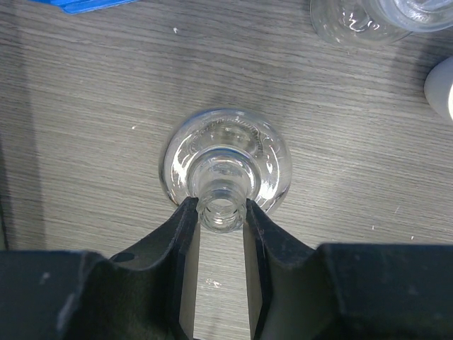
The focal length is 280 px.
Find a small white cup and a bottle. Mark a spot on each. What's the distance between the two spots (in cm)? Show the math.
Small white cup: pixel (439, 81), depth: about 15.7 cm
Bottle: pixel (225, 157), depth: about 15.0 cm
Difference in the image plane: about 13.0 cm
Depth difference = 15.7 - 15.0 = 0.7 cm
Straight-line distance = sqrt(difference in the image plane^2 + depth difference^2) = sqrt(13.0^2 + 0.7^2) = 13.0 cm
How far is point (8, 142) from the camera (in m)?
0.21
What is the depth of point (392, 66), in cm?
17.6
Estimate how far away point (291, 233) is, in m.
0.23
